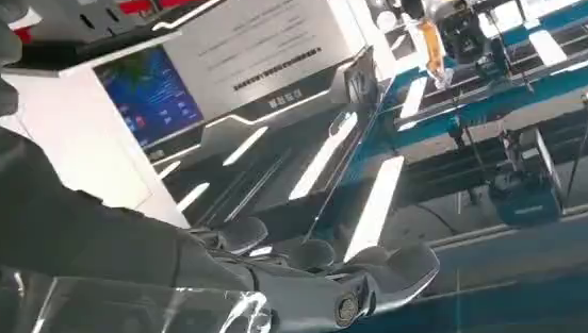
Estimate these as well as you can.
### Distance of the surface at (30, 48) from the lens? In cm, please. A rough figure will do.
Approximately 135 cm

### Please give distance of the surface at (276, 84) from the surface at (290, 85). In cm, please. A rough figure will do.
Approximately 25 cm

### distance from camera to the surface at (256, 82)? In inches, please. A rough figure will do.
Approximately 325 in

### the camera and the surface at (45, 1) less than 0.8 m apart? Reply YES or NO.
NO

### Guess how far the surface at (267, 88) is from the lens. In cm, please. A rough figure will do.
Approximately 828 cm

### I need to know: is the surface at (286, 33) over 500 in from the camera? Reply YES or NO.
NO

